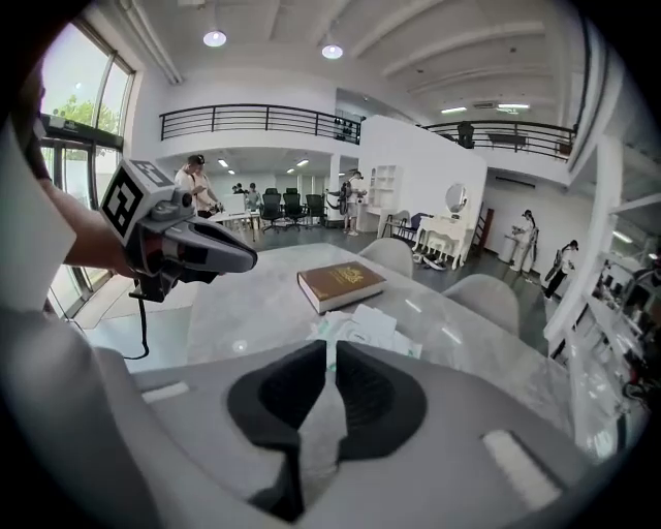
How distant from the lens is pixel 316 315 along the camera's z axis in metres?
0.37

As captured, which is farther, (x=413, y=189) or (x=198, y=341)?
(x=413, y=189)

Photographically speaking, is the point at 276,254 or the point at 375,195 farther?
the point at 375,195

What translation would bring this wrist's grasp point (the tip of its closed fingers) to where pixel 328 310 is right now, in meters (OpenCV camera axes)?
(0.001, 0.070, 0.282)

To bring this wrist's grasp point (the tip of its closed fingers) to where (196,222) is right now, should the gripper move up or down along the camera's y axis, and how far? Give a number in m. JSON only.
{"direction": "up", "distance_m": 0.106}

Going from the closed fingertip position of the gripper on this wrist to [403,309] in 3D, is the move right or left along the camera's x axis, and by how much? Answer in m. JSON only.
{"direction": "right", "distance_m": 0.211}

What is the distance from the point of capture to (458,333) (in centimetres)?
31.9

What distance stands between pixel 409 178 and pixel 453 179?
44.74 inches

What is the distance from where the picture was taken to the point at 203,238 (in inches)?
5.45

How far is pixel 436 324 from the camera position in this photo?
0.35 m

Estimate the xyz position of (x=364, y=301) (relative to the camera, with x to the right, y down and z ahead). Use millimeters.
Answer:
(94, 111, 434)

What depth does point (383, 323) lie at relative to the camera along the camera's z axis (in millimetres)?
304

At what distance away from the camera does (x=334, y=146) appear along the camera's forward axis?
4.43 m

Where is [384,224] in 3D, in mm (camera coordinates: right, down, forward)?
(1454, -1037, 4045)

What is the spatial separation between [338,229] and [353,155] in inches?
110.58

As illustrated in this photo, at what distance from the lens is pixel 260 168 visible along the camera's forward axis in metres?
5.11

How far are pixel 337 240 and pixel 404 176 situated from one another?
2.46 meters

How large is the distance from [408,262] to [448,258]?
3168 mm

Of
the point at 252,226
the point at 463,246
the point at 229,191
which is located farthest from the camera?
the point at 229,191

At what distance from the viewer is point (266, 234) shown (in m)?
3.97

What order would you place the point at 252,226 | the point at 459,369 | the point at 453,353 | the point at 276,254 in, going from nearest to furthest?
1. the point at 459,369
2. the point at 453,353
3. the point at 276,254
4. the point at 252,226

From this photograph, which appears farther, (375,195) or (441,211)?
(375,195)

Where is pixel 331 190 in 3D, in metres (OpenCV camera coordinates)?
(-0.015, -2.458, 5.002)

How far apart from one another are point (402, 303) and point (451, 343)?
0.17 meters

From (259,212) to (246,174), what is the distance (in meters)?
2.55

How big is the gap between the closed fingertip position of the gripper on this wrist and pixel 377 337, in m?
0.21

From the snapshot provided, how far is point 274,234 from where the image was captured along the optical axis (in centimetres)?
401.0
